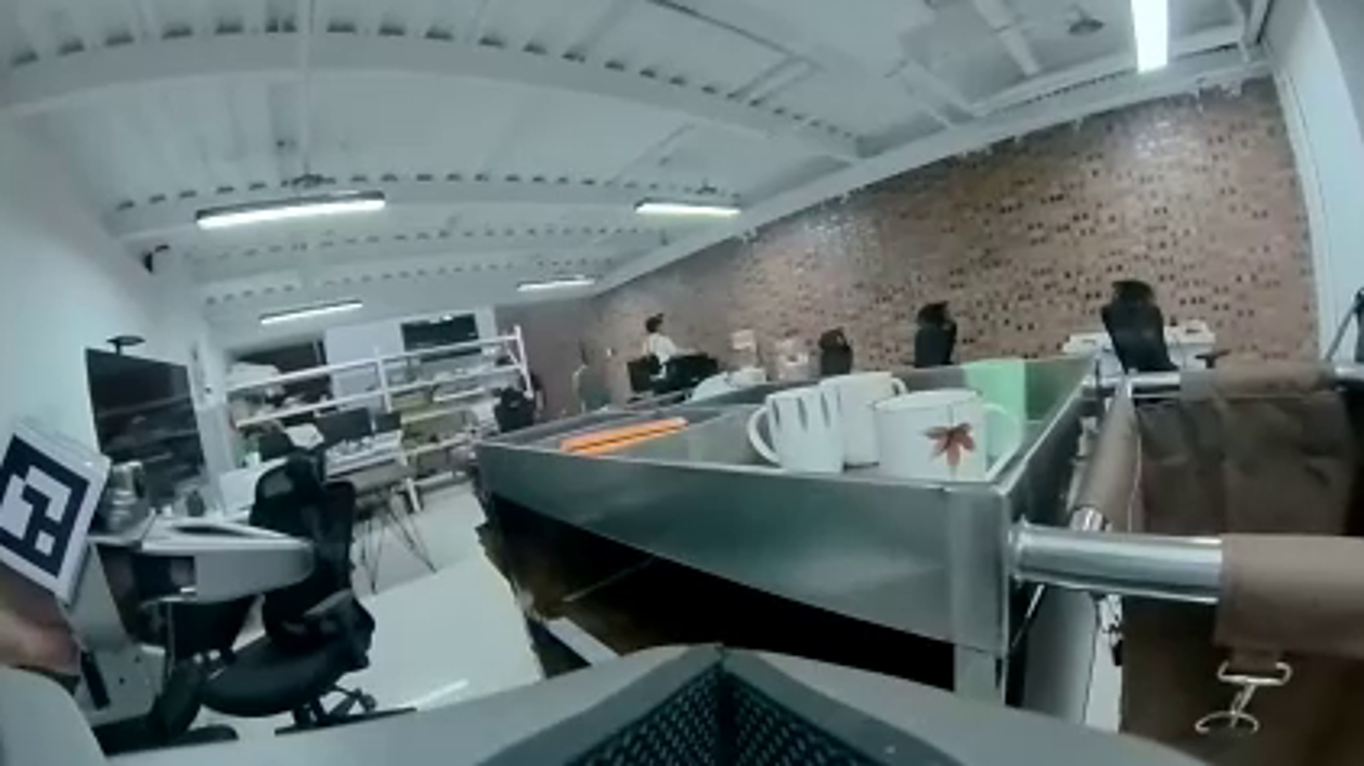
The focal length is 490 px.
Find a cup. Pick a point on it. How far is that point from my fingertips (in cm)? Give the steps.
Where the fingertips would meet: at (695, 640), depth: about 10.7 cm
Cup: at (799, 415), depth: about 50.2 cm
Forward = object depth - fingertip depth = 50.2 - 10.7 = 39.5 cm
Right of the fingertips: about 8.4 cm
Down from the fingertips: about -4.8 cm
Total distance = sqrt(forward^2 + right^2 + down^2) = sqrt(39.5^2 + 8.4^2 + (-4.8)^2) = 40.7 cm
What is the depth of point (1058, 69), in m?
2.69
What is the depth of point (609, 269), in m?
5.65
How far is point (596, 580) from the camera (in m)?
0.86
